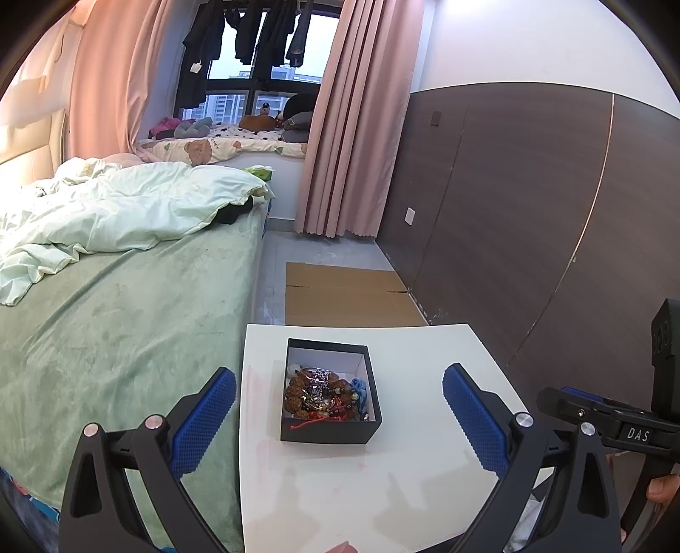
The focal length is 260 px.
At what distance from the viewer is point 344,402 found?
0.971ft

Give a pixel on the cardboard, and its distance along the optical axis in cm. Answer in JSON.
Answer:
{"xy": [340, 294], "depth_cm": 134.3}

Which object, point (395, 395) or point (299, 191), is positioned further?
point (299, 191)

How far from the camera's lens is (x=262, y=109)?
80.03 inches

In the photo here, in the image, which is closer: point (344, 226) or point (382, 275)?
point (382, 275)

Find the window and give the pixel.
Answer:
(245,70)

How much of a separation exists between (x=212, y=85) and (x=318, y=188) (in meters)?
1.816

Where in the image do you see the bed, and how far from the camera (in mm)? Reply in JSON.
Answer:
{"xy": [119, 306], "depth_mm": 358}

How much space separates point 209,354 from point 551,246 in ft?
2.966

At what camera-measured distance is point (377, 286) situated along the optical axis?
1.471 m

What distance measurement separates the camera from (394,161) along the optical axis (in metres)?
1.618

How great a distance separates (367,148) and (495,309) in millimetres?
1271

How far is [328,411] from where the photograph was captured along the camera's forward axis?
0.282 metres

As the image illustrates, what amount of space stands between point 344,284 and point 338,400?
1140 millimetres

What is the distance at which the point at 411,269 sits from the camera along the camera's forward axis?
1457mm

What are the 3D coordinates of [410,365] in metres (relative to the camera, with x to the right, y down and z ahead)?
(0.115, 0.121, 0.406)

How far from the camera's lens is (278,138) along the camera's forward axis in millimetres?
1722

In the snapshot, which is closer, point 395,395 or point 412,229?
point 395,395

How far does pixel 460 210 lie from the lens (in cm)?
104.2

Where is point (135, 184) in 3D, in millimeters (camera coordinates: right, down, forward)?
(-878, -458, 795)

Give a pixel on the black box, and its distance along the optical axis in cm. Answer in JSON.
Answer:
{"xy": [330, 404], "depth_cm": 29.3}

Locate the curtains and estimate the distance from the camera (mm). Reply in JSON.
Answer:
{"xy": [353, 128], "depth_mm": 1395}
